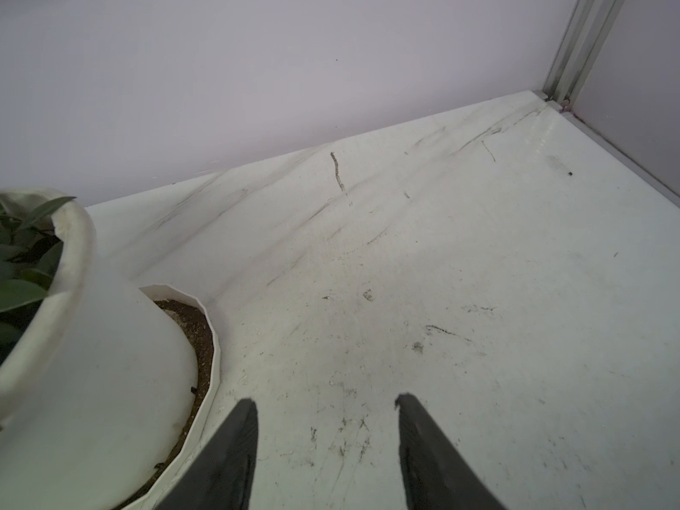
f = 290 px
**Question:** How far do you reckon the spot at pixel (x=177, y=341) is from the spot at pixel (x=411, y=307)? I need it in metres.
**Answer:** Roughly 0.183 m in a straight line.

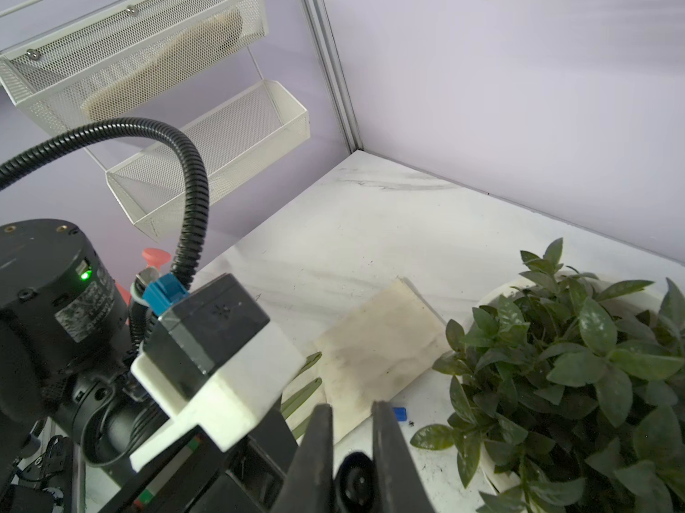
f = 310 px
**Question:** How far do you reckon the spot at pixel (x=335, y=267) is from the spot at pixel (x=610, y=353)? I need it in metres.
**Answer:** Roughly 0.410 m in a straight line.

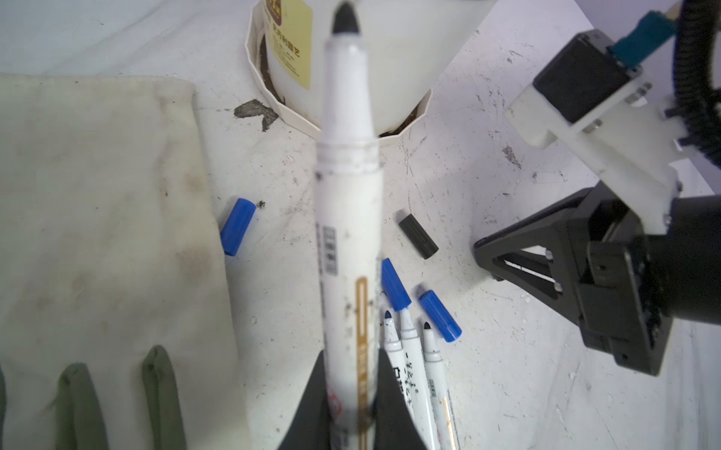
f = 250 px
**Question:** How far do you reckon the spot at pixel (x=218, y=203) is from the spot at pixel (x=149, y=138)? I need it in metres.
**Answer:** Roughly 0.055 m in a straight line.

